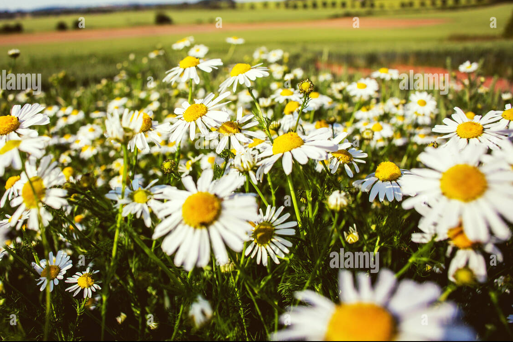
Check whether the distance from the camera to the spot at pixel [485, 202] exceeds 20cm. Nope.
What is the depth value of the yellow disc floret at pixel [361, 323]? The yellow disc floret at pixel [361, 323] sits about 7.7cm away.
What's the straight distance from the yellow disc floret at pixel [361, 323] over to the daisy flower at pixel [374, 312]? It's about 0.4cm.
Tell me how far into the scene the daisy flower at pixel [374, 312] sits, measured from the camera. I'd say 7.8cm.
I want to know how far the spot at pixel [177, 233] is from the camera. Somewhere near 10.4cm.
